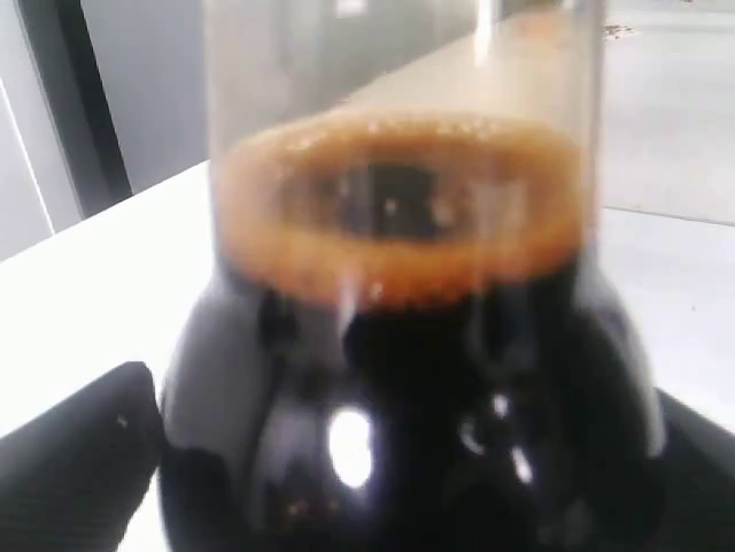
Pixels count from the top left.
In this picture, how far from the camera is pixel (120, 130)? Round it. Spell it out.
ninety-six centimetres
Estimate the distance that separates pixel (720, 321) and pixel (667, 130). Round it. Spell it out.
forty-three centimetres
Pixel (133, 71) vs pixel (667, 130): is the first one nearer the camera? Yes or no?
no
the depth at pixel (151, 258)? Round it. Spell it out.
forty-seven centimetres
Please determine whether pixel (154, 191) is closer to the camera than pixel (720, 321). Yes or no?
no
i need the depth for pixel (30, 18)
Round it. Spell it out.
eighty-four centimetres
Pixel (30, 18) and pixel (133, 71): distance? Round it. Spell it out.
fifteen centimetres
